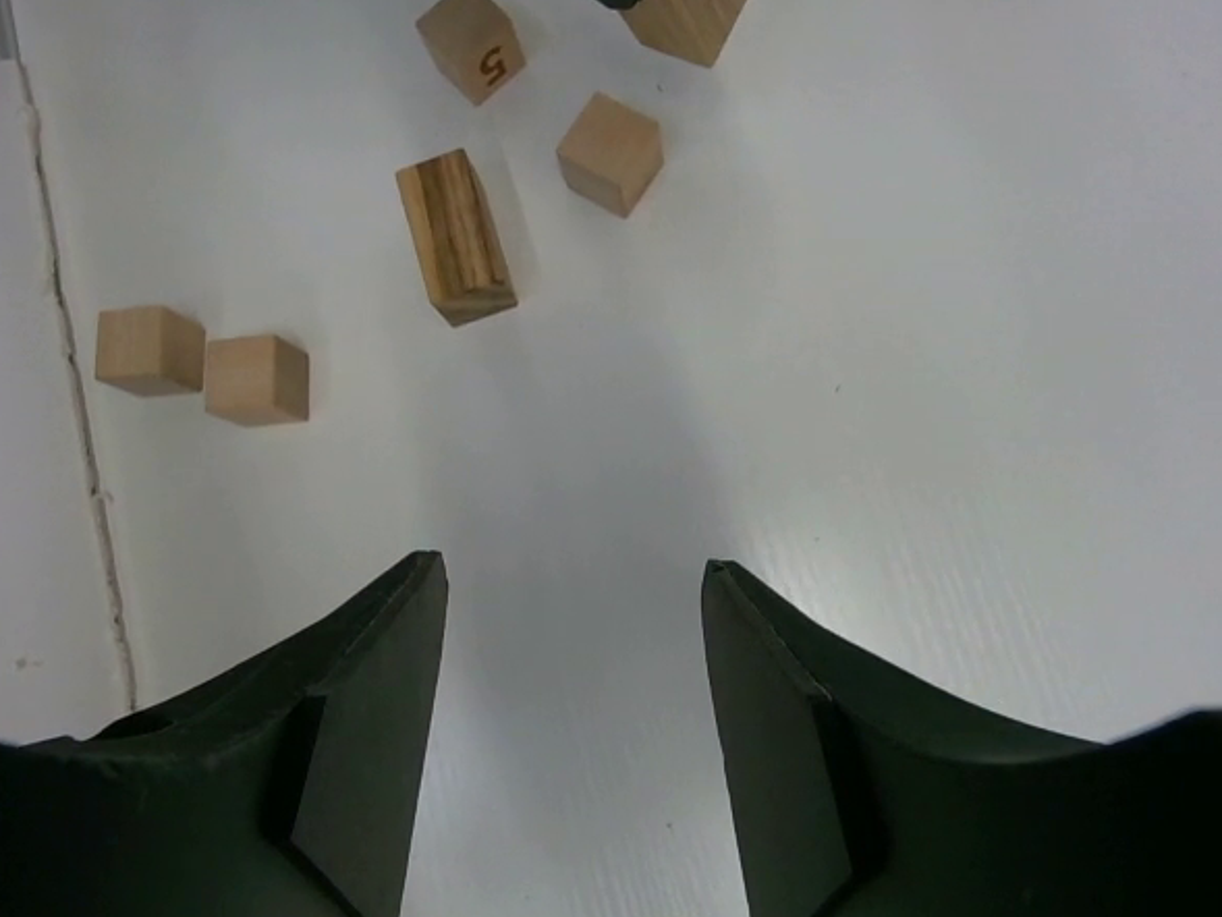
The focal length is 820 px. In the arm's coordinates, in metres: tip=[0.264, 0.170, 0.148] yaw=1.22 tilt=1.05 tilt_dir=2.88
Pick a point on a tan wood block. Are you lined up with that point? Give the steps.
Tan wood block: at (467, 30)
Where the gripper would land if lowered vertically: (634, 603)
Offset right in the picture ≈ -0.061 m
Offset up in the picture ≈ 0.229 m
Picture right, in the arm's axes = (cos(yaw), sin(yaw)) = (cos(1.22), sin(1.22)) = (0.344, 0.939)
Picture up, in the arm's axes = (-sin(yaw), cos(yaw)) = (-0.939, 0.344)
Move = offset right · picture right + offset up · picture up = -0.061 · (0.344, 0.939) + 0.229 · (-0.939, 0.344) = (-0.236, 0.021) m
Target = tip + move = (0.264, 0.170) + (-0.236, 0.021) = (0.028, 0.191) m
Distance to move = √((-0.236)² + 0.021²) = 0.237 m
Lined up (within 0.02 m)? 0.237 ≥ 0.02, so no
